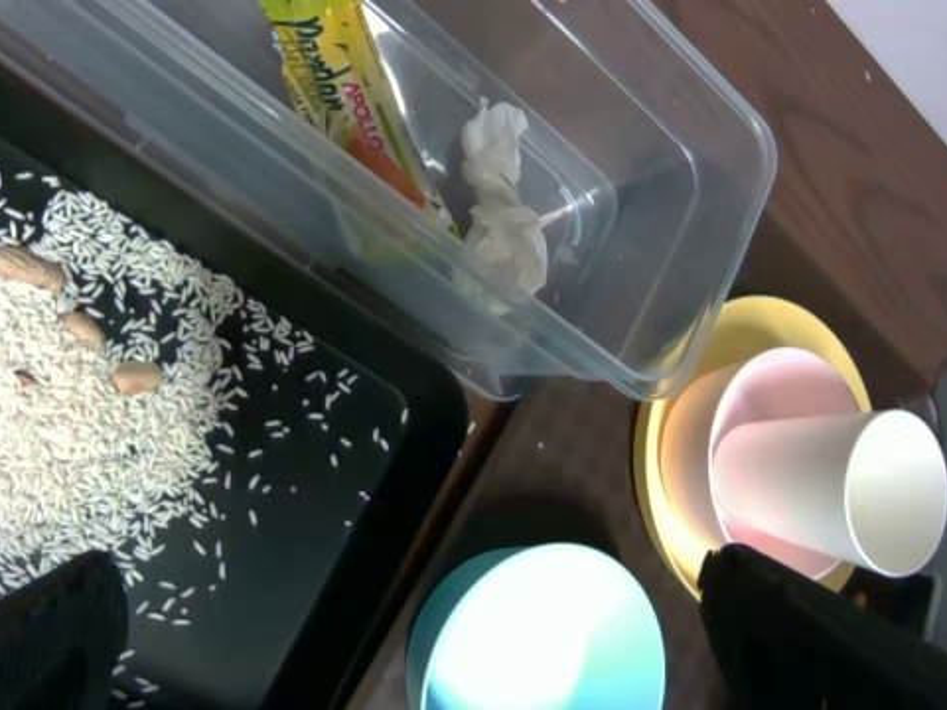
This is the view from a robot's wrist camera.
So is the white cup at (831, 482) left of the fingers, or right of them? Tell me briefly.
The white cup at (831, 482)? right.
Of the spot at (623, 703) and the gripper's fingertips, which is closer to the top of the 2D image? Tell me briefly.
The gripper's fingertips are nearer the top of the 2D image than the spot at (623, 703).
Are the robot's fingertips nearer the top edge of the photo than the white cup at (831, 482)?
No.
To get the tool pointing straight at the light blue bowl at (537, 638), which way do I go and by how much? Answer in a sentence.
Jog 0.061 m right and 0.183 m down.
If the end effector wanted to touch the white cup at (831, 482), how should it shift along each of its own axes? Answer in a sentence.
Move 0.187 m right, 0.101 m down and 0.158 m forward.
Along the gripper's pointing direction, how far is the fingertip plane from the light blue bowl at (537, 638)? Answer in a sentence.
It's 0.144 m.
